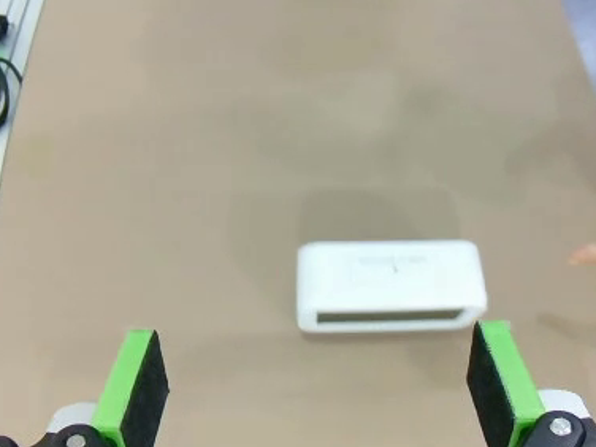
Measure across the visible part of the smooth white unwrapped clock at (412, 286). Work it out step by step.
Real size ≈ 13.2 cm
Edge pixels: (296, 288), (483, 285)
Size in pixels = √((483 - 296)² + (288 - 285)²) = 187 px
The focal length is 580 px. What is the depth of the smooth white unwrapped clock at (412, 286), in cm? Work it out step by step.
Depth = focal length · real size / size in pixels = 580 · 13.2 / 187 = 40.9 cm
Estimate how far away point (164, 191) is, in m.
0.50
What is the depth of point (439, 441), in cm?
40.3
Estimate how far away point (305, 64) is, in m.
0.56
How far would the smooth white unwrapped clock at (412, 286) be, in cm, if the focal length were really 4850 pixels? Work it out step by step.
Depth = focal length · real size / size in pixels = 4850 · 13.2 / 187 = 342.4 cm
